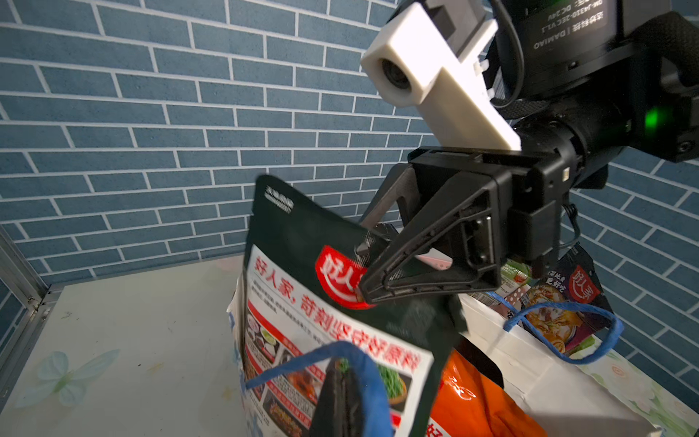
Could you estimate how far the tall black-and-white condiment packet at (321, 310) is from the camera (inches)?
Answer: Roughly 5.8 in.
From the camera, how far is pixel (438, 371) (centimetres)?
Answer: Roughly 14.1 cm.
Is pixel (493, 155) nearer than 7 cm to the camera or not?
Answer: No.
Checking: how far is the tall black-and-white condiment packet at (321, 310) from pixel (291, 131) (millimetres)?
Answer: Roughly 514 mm.
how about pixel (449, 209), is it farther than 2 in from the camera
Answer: Yes.
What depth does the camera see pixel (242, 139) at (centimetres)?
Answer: Roughly 53.6 cm.
